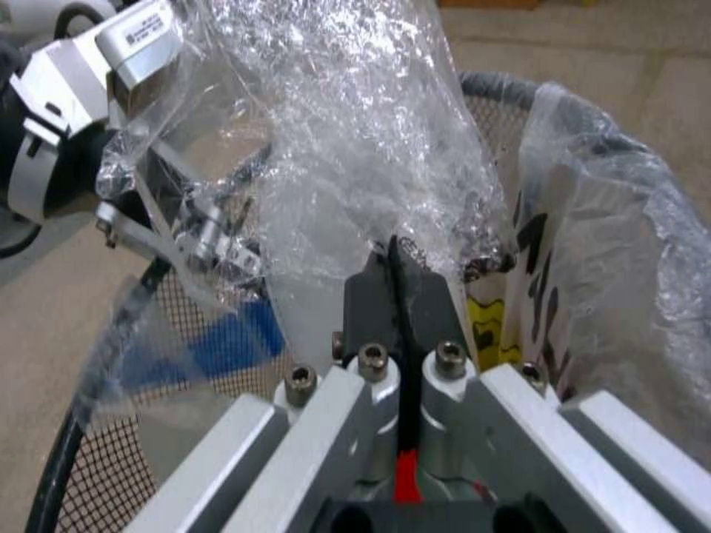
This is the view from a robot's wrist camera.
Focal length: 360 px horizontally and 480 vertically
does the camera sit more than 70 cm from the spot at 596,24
yes
